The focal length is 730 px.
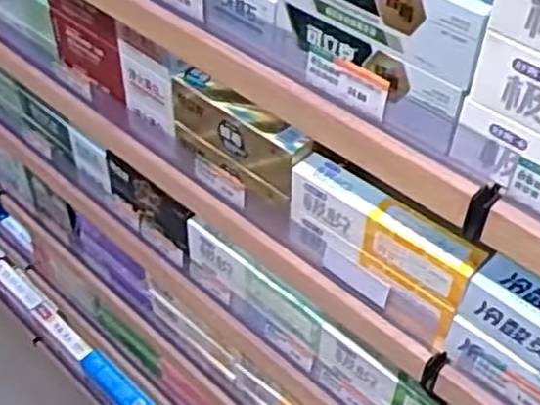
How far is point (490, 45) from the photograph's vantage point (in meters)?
0.481

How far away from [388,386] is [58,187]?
2.376ft

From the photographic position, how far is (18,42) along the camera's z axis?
1039mm

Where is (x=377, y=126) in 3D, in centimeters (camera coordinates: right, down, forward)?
(8.6, -6.1, 59.0)

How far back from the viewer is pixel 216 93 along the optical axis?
787 millimetres

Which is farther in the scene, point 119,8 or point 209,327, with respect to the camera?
point 209,327

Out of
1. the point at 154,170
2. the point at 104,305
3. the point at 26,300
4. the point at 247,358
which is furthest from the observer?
the point at 26,300

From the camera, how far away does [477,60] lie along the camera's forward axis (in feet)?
1.626

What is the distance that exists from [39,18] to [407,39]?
58.1 centimetres

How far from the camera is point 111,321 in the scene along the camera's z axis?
1533 mm

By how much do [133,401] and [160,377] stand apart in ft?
0.710

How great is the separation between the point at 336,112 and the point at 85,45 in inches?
16.98

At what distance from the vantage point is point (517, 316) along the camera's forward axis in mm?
619

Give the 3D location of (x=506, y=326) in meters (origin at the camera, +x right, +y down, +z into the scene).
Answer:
(0.202, 0.106, 0.627)

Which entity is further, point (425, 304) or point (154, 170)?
point (154, 170)

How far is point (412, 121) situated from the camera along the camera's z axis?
565mm

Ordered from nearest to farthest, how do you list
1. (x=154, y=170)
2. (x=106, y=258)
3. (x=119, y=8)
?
(x=119, y=8), (x=154, y=170), (x=106, y=258)

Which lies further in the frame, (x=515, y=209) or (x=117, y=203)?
(x=117, y=203)

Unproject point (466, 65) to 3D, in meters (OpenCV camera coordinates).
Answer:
(0.134, -0.094, 0.504)

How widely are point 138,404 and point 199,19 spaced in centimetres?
115.0

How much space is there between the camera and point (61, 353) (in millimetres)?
1797

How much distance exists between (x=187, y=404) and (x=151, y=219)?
21.18 inches

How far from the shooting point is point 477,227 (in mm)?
547
